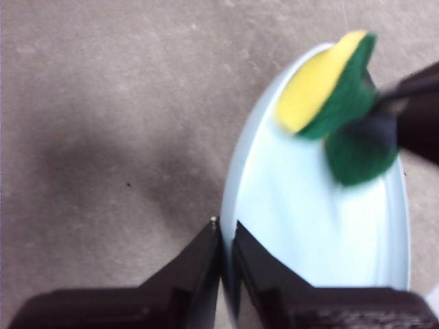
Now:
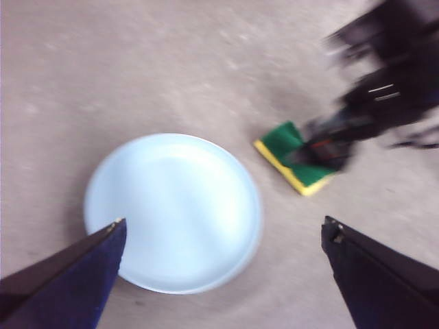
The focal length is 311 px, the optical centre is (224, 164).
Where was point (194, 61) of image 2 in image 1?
out of view
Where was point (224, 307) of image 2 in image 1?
out of view
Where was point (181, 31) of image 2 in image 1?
out of view
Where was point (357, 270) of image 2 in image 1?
on the gripper
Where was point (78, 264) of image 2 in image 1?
on the gripper
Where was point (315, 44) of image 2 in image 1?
out of view
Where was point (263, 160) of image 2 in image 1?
hidden
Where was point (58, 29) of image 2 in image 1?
out of view
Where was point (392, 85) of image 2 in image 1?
out of view
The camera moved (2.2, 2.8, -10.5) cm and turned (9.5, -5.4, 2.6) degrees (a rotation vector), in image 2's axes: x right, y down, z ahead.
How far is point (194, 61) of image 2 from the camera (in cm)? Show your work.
Match in image 1: out of view, so can't triangulate
Depth by eye: about 54.0 cm
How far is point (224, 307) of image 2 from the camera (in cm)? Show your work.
Match in image 1: out of view, so can't triangulate
Depth by eye: about 34.3 cm
